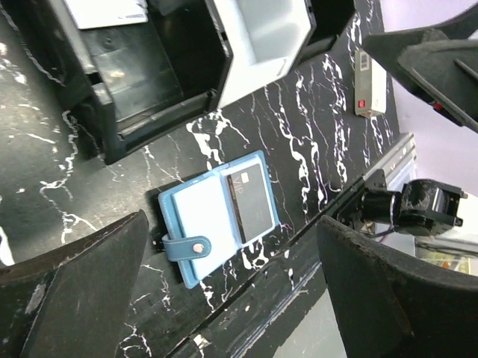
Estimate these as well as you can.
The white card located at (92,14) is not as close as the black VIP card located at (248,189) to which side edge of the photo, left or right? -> Right
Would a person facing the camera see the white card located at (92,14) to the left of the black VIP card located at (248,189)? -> No
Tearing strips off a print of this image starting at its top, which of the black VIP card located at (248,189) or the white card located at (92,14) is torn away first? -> The white card
